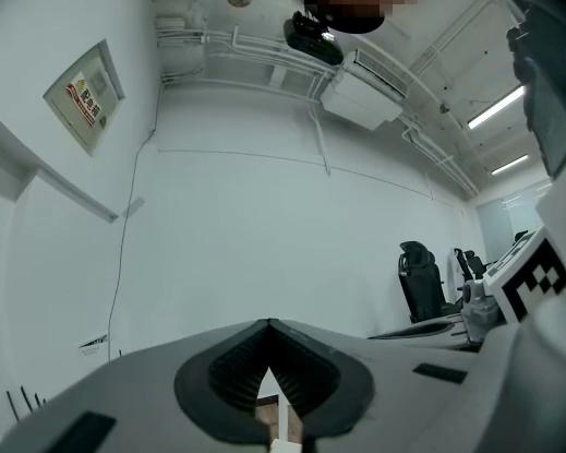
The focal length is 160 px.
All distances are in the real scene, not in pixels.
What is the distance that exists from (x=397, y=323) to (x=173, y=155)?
2.725 metres

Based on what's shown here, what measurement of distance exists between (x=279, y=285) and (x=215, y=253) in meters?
0.507

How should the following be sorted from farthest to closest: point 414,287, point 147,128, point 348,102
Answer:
1. point 348,102
2. point 147,128
3. point 414,287

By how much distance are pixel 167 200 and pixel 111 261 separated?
0.570 metres

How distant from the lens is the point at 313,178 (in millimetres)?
1530

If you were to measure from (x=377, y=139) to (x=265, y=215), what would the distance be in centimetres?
225.8

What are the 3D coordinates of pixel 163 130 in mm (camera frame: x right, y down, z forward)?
(-1018, -878, 1130)

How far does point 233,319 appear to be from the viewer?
953mm

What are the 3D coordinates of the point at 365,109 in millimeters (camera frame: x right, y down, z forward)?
(987, -1372, 1662)

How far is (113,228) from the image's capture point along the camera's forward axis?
75.3cm

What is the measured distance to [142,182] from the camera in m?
0.932

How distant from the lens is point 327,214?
1.467 metres

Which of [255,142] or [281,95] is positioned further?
[281,95]

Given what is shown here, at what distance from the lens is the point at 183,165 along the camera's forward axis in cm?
112.6

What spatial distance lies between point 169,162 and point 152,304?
41.93 inches

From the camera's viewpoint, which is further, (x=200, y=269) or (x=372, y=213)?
(x=372, y=213)

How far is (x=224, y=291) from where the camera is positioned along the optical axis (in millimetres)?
984

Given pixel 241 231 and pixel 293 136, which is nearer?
pixel 241 231

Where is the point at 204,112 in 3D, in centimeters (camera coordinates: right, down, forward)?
(-71.2, -110.4, 131.4)

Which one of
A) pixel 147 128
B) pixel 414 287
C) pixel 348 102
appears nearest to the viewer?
pixel 414 287

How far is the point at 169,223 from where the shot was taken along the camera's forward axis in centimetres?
97.8

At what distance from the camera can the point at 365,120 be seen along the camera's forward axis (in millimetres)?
1813

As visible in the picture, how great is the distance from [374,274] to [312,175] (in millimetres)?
1132
